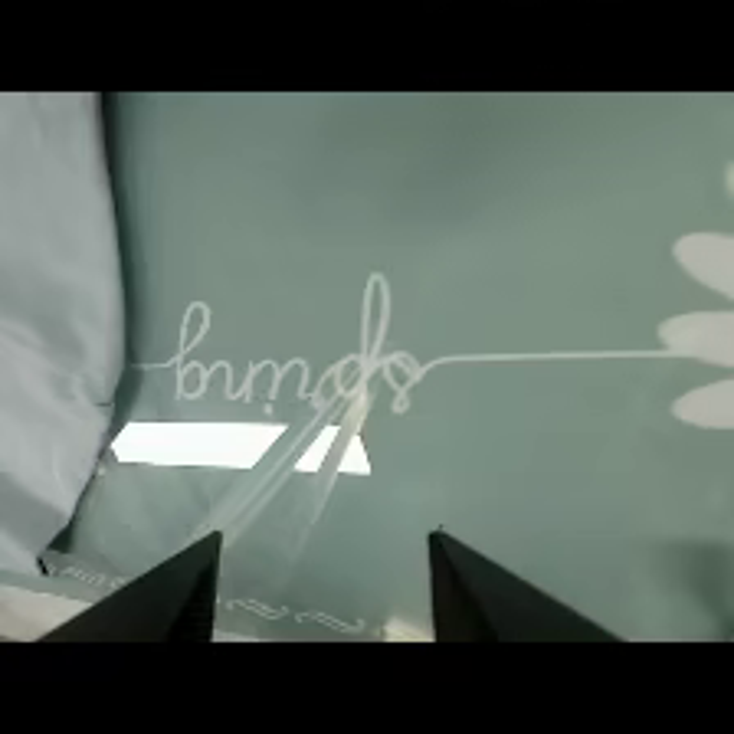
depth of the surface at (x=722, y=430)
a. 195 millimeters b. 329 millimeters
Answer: a
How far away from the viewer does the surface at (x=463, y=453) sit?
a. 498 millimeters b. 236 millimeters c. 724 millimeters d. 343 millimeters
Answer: b
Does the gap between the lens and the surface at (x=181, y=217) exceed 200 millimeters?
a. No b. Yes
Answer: b
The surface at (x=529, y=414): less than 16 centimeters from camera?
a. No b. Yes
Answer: a
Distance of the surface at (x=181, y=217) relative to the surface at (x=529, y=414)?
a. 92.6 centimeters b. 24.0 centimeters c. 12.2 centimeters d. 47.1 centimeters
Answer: c
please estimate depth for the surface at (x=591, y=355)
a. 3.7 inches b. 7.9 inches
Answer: b
